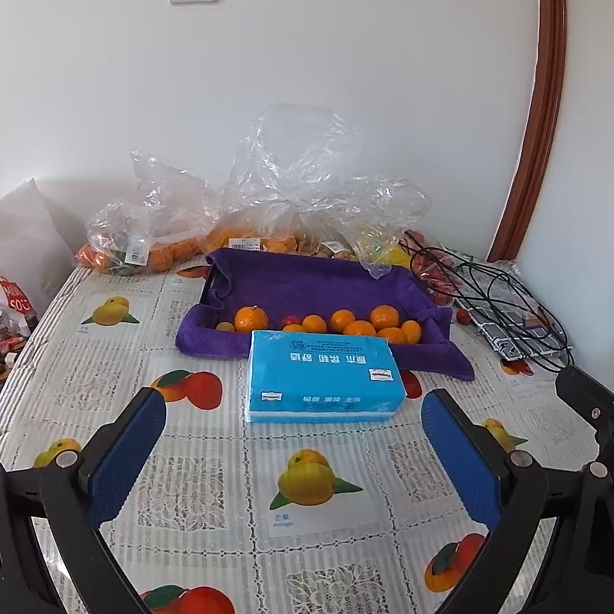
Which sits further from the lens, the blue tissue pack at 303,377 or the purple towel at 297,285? purple towel
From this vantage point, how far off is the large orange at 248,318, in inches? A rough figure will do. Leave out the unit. 15
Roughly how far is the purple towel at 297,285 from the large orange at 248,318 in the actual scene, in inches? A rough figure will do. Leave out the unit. 6
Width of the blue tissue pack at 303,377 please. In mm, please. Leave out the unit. 92
